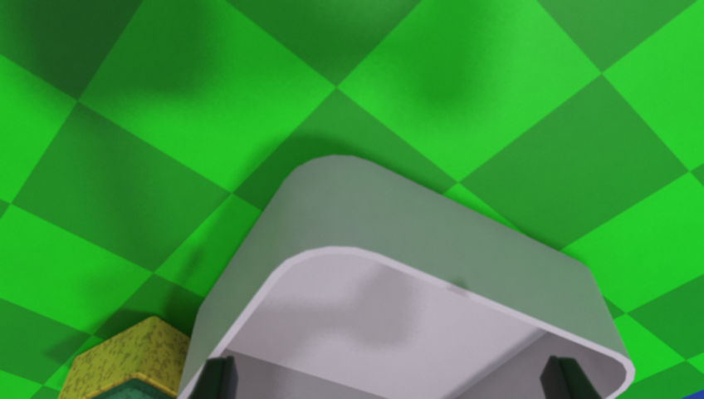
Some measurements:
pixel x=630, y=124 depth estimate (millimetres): 182
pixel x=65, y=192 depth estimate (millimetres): 198
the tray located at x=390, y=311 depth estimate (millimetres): 241
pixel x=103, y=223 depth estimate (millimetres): 209
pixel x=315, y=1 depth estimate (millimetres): 153
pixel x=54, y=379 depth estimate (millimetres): 281
